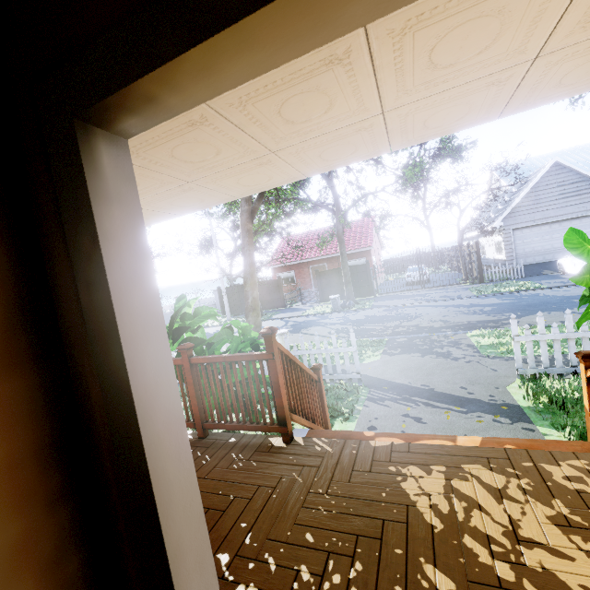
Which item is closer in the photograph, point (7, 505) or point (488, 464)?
point (7, 505)

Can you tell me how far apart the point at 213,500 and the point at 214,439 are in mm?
976

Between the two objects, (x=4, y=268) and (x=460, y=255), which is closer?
(x=4, y=268)

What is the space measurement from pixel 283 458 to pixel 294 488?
413 mm

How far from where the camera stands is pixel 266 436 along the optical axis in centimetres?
315

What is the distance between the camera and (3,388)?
0.73 m

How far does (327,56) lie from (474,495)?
2859mm

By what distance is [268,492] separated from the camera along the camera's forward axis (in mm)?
2314

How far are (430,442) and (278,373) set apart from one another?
1.50 metres

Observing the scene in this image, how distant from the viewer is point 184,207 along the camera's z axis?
4035 mm

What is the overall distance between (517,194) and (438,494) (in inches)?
937

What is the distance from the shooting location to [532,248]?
19.0 meters

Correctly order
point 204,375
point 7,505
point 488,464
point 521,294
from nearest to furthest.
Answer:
point 7,505, point 488,464, point 204,375, point 521,294

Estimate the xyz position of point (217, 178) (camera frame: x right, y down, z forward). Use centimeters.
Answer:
(-83, -125, 316)

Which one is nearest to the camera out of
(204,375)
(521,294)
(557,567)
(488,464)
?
(557,567)

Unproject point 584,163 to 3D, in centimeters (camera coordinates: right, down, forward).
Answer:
(2368, -1073, 2409)

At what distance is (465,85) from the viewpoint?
2.17 meters

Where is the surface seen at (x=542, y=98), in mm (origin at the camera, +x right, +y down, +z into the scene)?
(2183, -1736, 2602)

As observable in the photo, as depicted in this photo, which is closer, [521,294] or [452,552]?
[452,552]

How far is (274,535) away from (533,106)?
163 inches

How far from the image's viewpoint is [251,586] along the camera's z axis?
1.62 m

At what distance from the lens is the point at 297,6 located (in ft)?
1.72

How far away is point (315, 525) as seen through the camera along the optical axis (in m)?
1.94
